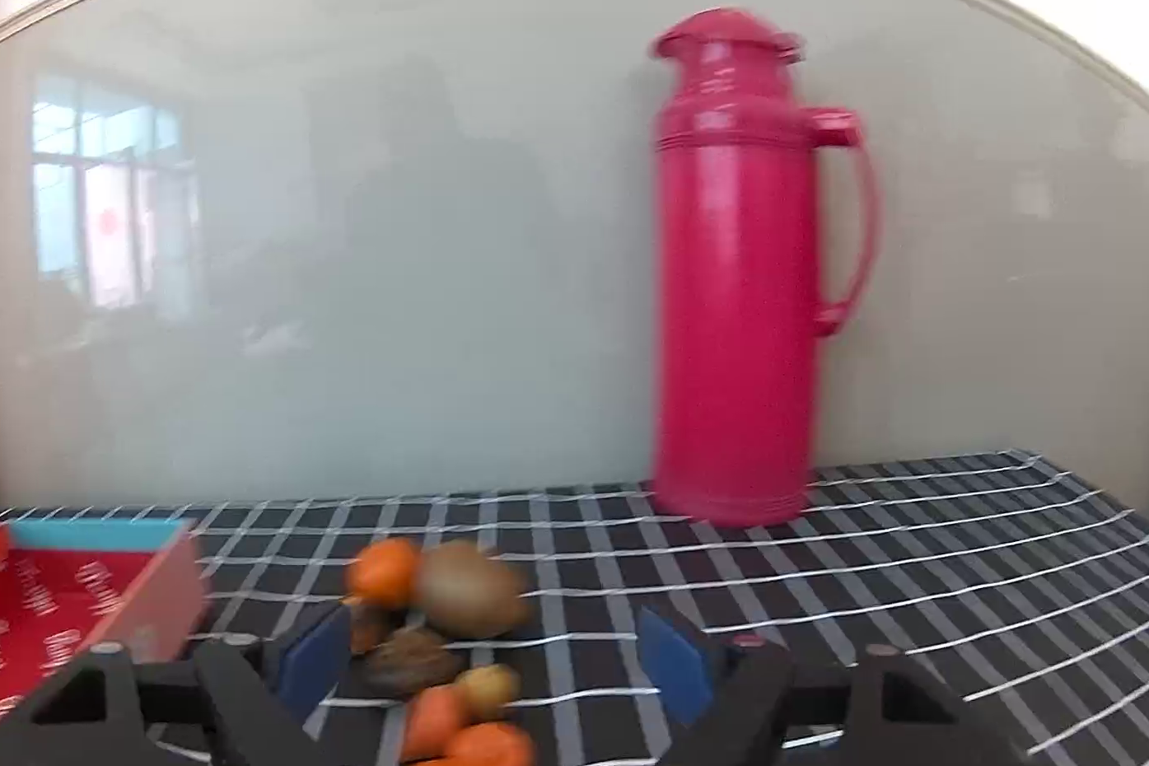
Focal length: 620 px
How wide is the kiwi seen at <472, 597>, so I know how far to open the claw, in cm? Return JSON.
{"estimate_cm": 6}

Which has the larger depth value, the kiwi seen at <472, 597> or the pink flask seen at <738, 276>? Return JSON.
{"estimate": "pink flask"}

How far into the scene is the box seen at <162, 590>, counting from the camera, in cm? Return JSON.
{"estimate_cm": 29}

